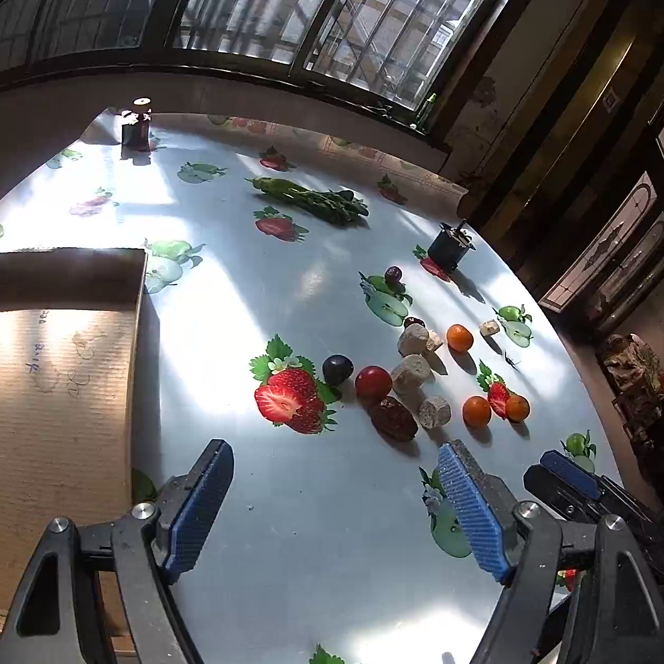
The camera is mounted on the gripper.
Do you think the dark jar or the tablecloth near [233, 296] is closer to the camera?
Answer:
the tablecloth
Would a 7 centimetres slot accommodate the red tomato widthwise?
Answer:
yes
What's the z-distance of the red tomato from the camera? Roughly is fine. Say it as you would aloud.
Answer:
twenty-seven centimetres
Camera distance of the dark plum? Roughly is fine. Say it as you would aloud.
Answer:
twenty-seven centimetres
